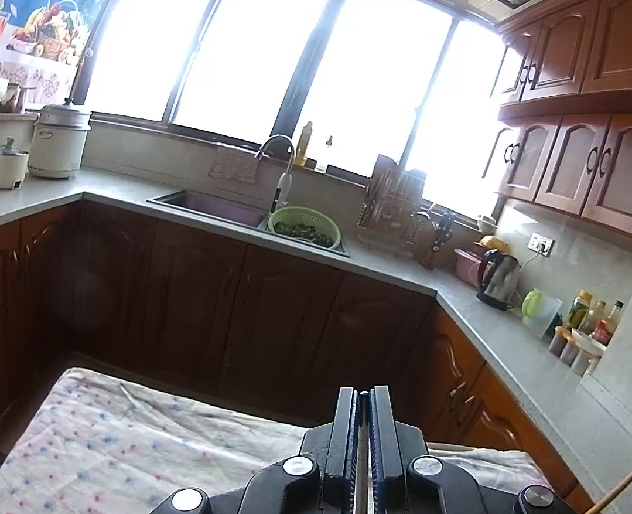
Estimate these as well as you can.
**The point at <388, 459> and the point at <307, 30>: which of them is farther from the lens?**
the point at <307, 30>

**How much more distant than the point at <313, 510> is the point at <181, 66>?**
about 1.66 m

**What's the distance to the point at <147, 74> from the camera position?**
about 1.74 m

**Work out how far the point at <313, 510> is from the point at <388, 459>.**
about 0.02 m

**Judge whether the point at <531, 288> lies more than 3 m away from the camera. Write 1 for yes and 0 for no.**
0

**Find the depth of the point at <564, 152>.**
about 1.11 m

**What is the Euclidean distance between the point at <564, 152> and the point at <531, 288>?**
about 0.66 m

